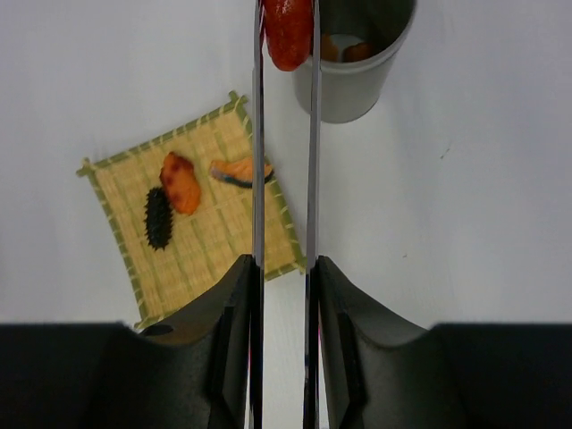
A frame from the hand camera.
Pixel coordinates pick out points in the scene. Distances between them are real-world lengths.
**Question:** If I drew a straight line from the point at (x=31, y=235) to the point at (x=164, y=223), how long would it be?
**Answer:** 19.1cm

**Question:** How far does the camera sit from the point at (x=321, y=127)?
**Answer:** 41.4cm

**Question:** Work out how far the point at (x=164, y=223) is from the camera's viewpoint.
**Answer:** 41.1cm

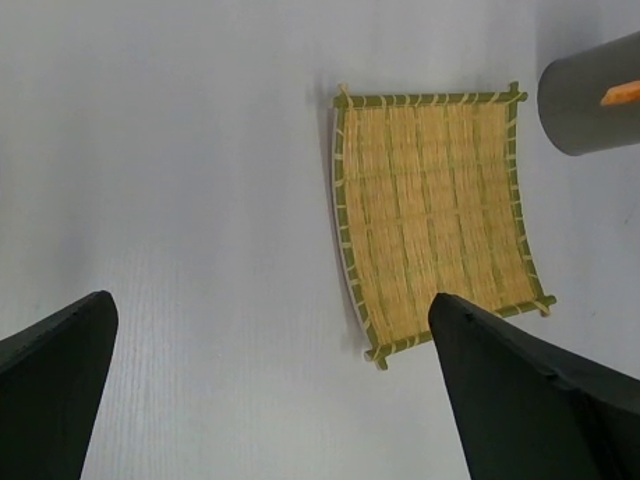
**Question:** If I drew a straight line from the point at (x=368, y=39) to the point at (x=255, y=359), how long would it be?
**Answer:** 28.0cm

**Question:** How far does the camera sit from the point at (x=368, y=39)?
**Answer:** 46.4cm

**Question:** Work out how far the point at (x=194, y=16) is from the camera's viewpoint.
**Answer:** 38.4cm

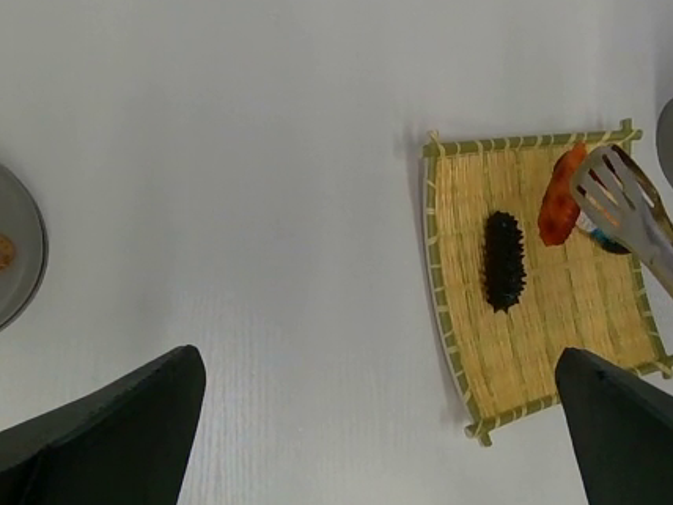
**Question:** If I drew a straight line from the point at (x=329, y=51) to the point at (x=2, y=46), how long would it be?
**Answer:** 19.1cm

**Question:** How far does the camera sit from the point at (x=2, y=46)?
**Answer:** 34.9cm

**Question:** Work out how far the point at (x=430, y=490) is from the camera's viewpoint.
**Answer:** 41.9cm

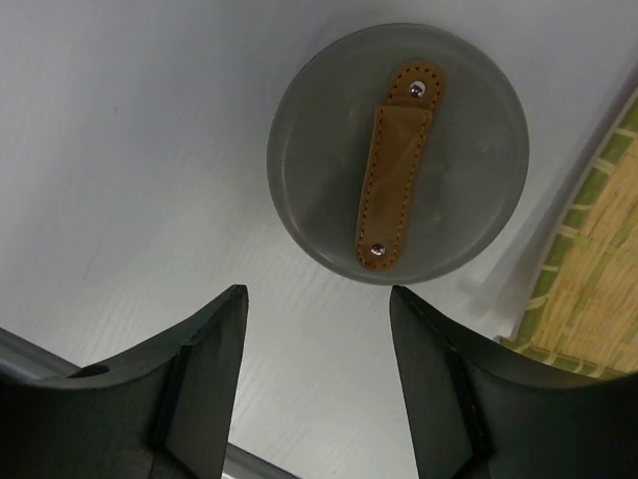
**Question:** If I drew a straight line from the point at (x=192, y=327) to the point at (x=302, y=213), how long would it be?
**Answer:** 8.0cm

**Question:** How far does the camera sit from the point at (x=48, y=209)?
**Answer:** 20.7cm

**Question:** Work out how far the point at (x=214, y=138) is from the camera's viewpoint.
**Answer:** 18.5cm

